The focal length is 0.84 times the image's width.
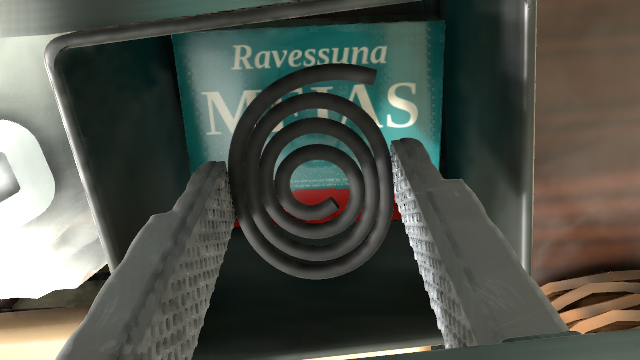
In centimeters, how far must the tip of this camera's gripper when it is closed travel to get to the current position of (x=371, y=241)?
3.4

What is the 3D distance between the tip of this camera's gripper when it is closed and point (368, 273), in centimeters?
6.7

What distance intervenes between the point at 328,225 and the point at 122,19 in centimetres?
11.4

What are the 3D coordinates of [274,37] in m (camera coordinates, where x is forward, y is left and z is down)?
(0.246, 0.021, -0.065)

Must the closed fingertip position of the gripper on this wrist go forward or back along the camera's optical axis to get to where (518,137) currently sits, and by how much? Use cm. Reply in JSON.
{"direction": "back", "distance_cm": 2.9}

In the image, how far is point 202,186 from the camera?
18.1 cm

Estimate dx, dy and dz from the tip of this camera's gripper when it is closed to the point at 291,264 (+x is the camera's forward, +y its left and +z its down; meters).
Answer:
(0.008, 0.008, 0.034)

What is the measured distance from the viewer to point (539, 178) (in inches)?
12.40

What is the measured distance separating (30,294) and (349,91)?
0.183 m

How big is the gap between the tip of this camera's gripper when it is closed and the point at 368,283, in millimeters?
64

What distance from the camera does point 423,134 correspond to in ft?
0.866

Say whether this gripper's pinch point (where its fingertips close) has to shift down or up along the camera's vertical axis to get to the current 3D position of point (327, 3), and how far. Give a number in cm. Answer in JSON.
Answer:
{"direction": "up", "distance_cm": 5.2}

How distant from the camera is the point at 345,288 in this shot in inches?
9.57

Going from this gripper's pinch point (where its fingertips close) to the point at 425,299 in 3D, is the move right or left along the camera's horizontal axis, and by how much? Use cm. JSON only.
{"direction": "right", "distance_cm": 4.8}

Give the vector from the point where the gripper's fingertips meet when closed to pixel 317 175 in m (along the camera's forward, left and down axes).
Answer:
(0.063, -0.002, -0.002)

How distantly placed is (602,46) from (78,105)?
25.9cm

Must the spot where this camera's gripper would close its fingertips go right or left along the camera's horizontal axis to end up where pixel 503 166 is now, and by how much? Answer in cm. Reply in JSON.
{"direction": "right", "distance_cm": 7.1}

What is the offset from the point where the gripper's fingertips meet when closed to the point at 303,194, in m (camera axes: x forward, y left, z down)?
(0.067, 0.005, 0.008)

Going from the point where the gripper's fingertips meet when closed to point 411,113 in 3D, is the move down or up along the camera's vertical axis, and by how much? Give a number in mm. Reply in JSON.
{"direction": "up", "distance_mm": 32}

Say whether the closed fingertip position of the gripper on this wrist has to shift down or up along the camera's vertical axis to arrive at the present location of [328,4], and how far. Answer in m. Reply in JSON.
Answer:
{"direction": "up", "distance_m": 0.051}
